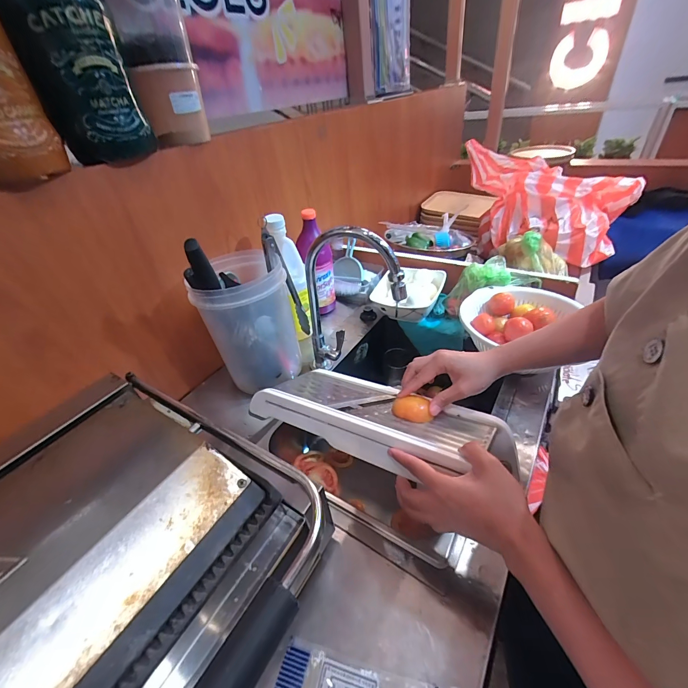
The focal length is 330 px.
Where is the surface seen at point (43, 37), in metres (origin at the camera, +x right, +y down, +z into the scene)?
(-0.334, -0.340, 0.364)

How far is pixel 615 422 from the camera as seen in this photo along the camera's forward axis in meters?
0.222

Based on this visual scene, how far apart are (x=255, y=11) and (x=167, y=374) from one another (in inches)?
29.57

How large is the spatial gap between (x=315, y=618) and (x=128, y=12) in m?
0.844

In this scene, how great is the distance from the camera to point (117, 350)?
530 mm

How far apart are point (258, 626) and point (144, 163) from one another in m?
0.582

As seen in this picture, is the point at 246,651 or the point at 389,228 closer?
the point at 246,651

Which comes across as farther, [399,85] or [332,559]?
[399,85]

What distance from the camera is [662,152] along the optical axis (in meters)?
1.775

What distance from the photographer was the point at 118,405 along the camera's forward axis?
376 millimetres

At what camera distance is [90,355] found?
500mm

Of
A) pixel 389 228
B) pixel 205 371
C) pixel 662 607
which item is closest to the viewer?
pixel 662 607

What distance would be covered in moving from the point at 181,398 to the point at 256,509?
411mm

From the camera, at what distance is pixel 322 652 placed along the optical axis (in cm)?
33.3

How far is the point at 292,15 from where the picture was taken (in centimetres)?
66.2

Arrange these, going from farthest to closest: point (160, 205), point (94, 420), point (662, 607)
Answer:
point (160, 205) → point (94, 420) → point (662, 607)

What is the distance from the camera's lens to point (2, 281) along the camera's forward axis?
397 millimetres

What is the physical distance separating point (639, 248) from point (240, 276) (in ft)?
4.394

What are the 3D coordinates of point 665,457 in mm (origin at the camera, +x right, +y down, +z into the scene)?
(173, 61, 176)

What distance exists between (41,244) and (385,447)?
0.498 meters

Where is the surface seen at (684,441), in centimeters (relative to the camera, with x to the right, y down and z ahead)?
(17.5, 5.0, 16.9)

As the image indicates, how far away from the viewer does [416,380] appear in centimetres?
45.1

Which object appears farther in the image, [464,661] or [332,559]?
[332,559]
